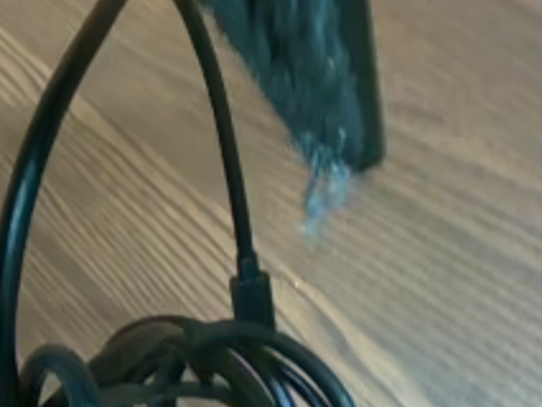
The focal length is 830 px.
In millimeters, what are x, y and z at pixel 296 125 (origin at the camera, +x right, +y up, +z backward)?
(3, 11, -119)

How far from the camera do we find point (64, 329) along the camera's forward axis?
0.384 meters

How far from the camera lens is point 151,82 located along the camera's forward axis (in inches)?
18.30

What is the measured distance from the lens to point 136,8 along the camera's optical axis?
494 millimetres

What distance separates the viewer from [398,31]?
0.489 m

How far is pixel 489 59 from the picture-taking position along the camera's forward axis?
48.1 cm

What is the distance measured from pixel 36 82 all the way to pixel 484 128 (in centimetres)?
24.1

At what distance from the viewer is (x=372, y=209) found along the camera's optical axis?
0.427 meters

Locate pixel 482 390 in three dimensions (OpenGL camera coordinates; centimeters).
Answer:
(8.9, -8.2, -38.2)

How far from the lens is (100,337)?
0.383 metres

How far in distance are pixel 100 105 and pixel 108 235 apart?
8.4 cm

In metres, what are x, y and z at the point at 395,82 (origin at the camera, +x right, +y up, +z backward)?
(0.063, 0.064, -0.471)

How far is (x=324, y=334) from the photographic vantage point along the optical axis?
0.391m

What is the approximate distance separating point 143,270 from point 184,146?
0.251 ft

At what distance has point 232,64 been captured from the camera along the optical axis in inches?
18.64

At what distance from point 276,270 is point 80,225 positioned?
0.101m
